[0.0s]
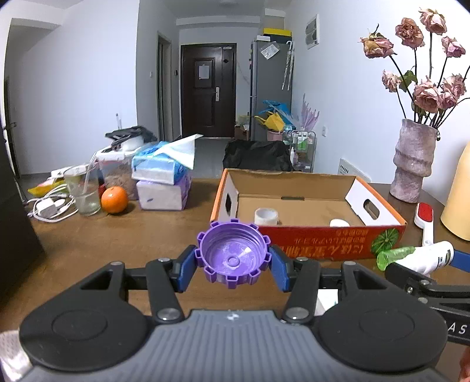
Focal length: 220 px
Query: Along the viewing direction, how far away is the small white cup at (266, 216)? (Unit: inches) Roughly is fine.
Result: ~17 in
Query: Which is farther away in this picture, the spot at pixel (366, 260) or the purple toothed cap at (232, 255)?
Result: The spot at pixel (366, 260)
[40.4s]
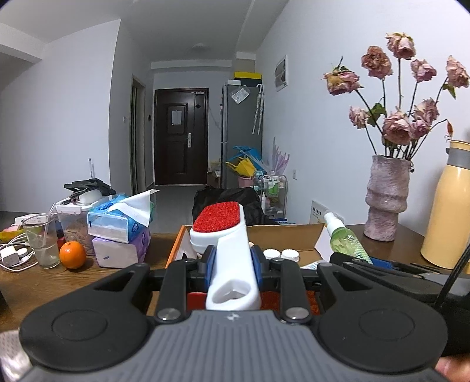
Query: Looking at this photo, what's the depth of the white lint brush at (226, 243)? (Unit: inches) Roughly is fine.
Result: ~6 in
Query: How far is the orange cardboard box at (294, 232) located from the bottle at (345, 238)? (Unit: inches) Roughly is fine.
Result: ~11 in
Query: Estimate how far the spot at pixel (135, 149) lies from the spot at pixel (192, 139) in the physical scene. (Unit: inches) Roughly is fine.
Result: ~55 in
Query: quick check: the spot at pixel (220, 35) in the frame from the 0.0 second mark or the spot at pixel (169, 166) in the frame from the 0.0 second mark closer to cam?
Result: The spot at pixel (169, 166) in the frame from the 0.0 second mark
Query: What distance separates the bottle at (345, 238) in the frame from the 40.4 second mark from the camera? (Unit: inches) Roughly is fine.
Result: ~8 in
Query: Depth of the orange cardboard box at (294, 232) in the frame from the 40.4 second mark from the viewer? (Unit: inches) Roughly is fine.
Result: ~19 in
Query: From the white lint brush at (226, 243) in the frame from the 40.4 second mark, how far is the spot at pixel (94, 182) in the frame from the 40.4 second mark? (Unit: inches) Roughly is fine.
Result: ~17 in
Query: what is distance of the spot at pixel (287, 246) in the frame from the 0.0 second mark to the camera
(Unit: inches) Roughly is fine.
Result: ~12 in
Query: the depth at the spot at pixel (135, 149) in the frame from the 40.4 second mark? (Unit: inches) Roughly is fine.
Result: ~140 in
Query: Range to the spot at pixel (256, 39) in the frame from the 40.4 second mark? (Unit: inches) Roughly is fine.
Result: ~106 in
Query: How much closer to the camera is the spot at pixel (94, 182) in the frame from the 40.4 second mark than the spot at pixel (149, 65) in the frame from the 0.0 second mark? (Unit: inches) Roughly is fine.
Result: 84 in
